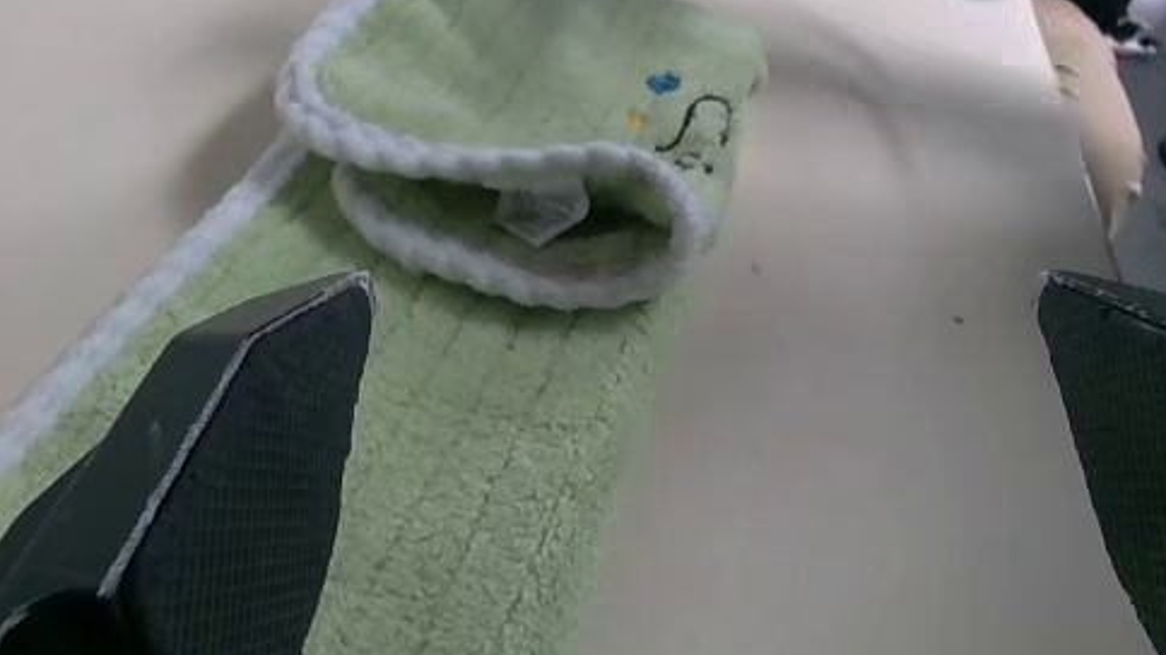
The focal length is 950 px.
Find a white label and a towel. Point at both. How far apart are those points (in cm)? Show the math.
White label: at (545, 213), depth: about 22.0 cm
Towel: at (511, 116), depth: about 25.5 cm
Offset in the image plane: about 2.9 cm
Depth offset = 25.5 - 22.0 = 3.5 cm
Total distance = sqrt(offset in the image plane^2 + depth offset^2) = sqrt(2.9^2 + 3.5^2) = 4.5 cm
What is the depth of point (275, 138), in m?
0.26
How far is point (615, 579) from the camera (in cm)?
17.4
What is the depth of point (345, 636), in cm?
15.3
